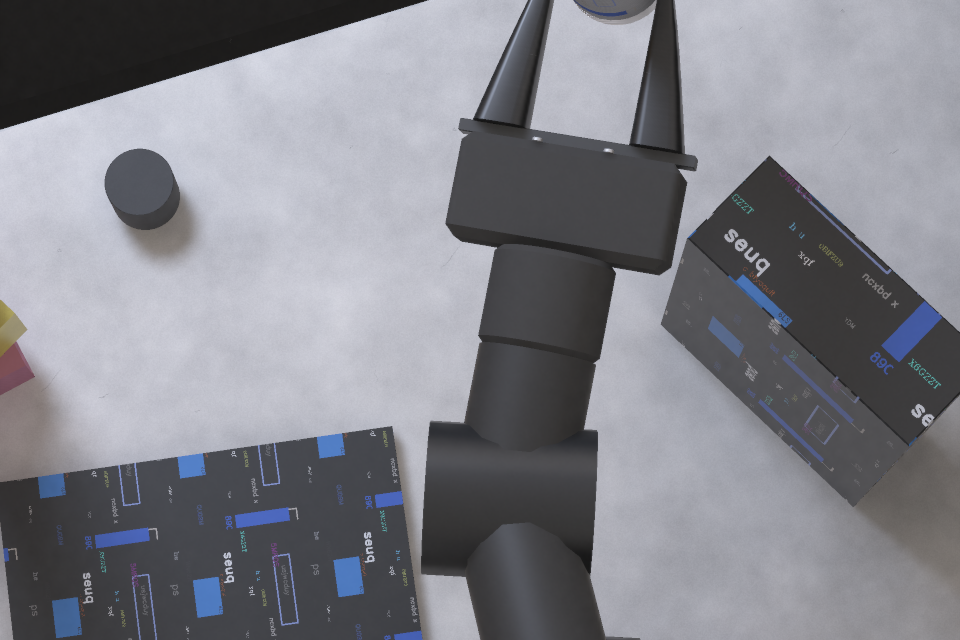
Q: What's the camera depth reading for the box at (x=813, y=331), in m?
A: Approximately 1.39 m.
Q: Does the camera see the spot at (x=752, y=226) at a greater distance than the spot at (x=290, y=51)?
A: No.
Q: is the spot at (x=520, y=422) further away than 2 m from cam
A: No.
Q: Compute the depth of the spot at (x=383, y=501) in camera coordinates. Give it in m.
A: Approximately 1.57 m.
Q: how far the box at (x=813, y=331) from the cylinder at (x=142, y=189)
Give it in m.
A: Approximately 0.41 m.
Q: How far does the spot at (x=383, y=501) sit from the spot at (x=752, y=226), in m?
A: Approximately 0.29 m.
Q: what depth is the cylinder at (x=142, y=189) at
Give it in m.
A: Approximately 1.59 m.
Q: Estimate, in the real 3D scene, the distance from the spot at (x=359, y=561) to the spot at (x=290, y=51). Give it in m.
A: Approximately 0.30 m.
